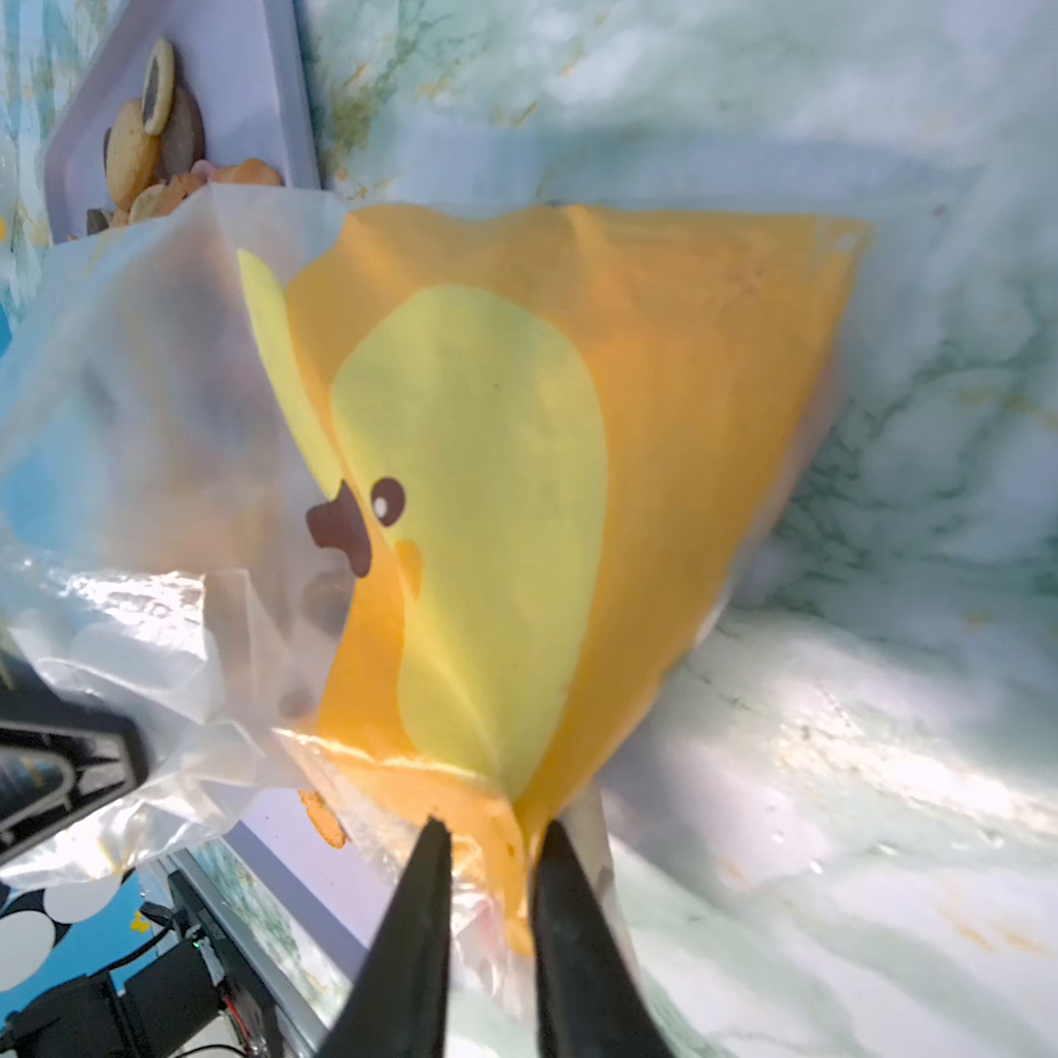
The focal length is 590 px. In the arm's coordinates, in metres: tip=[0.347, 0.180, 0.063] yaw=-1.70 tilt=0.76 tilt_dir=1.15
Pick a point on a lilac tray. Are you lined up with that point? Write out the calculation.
Lilac tray: at (233, 38)
Spot straight below the gripper: (478, 855)
Offset right in the image ≈ -0.152 m
Offset up in the image ≈ 0.163 m
Image right, in the arm's axes = (cos(yaw), sin(yaw)) = (cos(-1.70), sin(-1.70)) = (-0.129, -0.992)
Image up, in the arm's axes = (-sin(yaw), cos(yaw)) = (0.992, -0.129)
Move = offset right × image right + offset up × image up = -0.152 × (-0.129, -0.992) + 0.163 × (0.992, -0.129) = (0.181, 0.130) m
New position = tip + move = (0.347, 0.180) + (0.181, 0.130) = (0.528, 0.310) m
Distance to move = √(0.181² + 0.130²) = 0.223 m
Lined up (within 0.02 m)? 0.223 ≥ 0.02, so no
